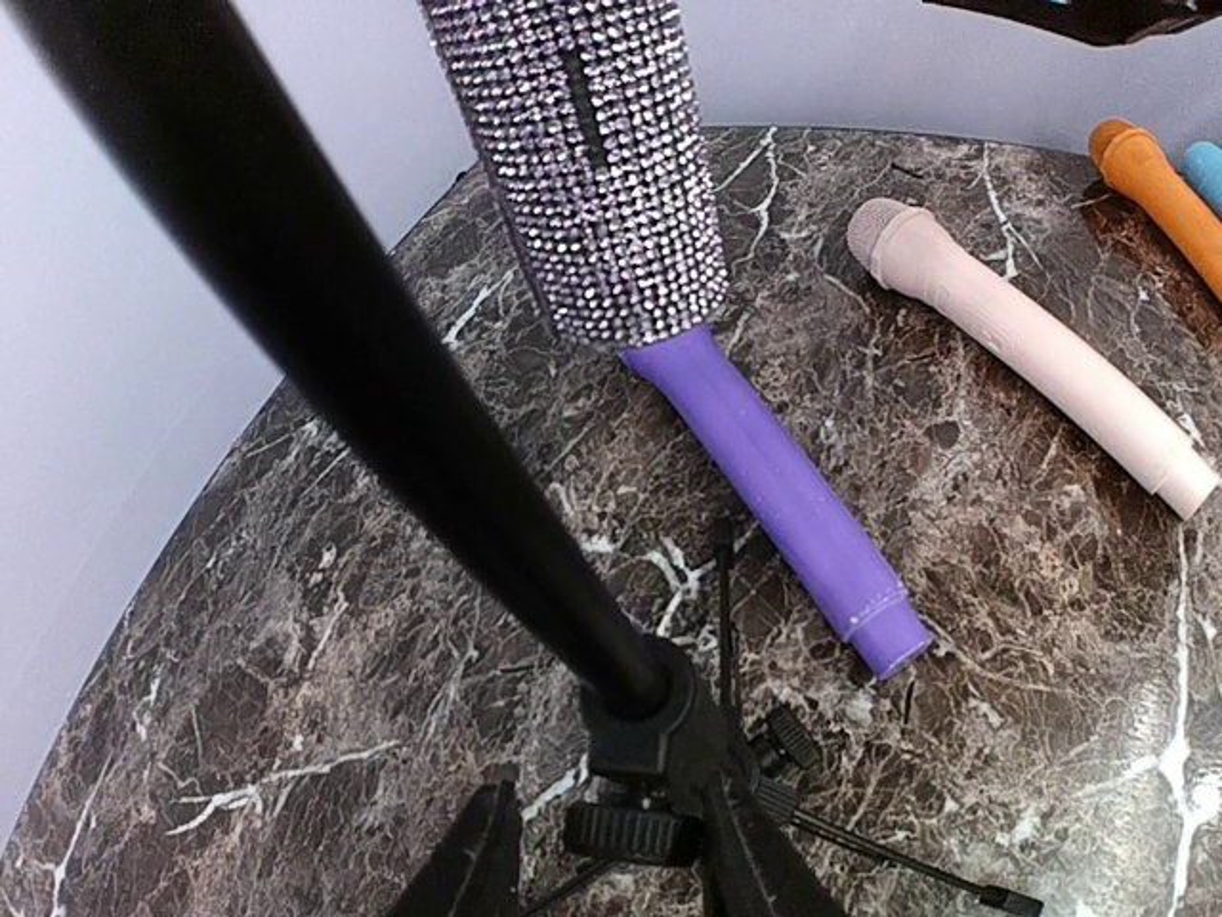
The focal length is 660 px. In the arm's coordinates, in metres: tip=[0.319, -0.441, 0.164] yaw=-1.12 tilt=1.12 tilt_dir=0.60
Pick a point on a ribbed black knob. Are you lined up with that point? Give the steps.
Ribbed black knob: pixel (604, 831)
Where the gripper would land if lowered straight down: (610, 807)
Error right in the image ~ 0.001 m
Error up in the image ~ -0.005 m
Image right, in the arm's axes = (cos(yaw), sin(yaw)) = (cos(-1.12), sin(-1.12)) = (0.436, -0.900)
Image up, in the arm's axes = (-sin(yaw), cos(yaw)) = (0.900, 0.436)
Move = error right * image right + error up * image up = 0.001 * (0.436, -0.900) + (-0.005) * (0.900, 0.436) = (-0.004, -0.003) m
New position = tip + move = (0.319, -0.441) + (-0.004, -0.003) = (0.315, -0.444) m
Length of the move = sqrt((-0.004)**2 + (-0.003)**2) = 0.005 m
Lined up (within 0.02 m)? 0.005 < 0.02, so yes
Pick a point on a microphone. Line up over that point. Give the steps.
Microphone: pixel (902, 243)
Where the gripper would land if lowered straight down: (610, 807)
Error right in the image ~ 0.132 m
Error up in the image ~ 0.257 m
Image right, in the arm's axes = (cos(yaw), sin(yaw)) = (cos(-1.12), sin(-1.12)) = (0.436, -0.900)
Image up, in the arm's axes = (-sin(yaw), cos(yaw)) = (0.900, 0.436)
Move = error right * image right + error up * image up = 0.132 * (0.436, -0.900) + 0.257 * (0.900, 0.436) = (0.289, -0.007) m
New position = tip + move = (0.319, -0.441) + (0.289, -0.007) = (0.608, -0.448) m
Length of the move = sqrt(0.289**2 + (-0.007)**2) = 0.289 m
Lined up to begin with (within 0.02 m)? 0.289 >= 0.02, so no
